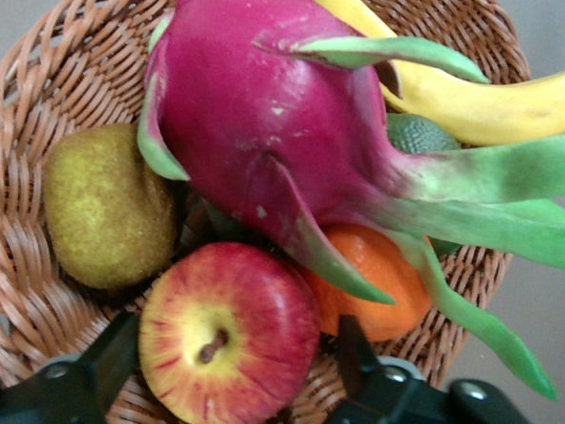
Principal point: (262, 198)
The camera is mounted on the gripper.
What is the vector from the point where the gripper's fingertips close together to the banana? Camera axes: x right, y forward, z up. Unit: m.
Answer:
(0.144, 0.058, 0.112)
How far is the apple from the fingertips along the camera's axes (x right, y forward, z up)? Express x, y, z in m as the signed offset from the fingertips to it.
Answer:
(-0.002, -0.030, 0.010)
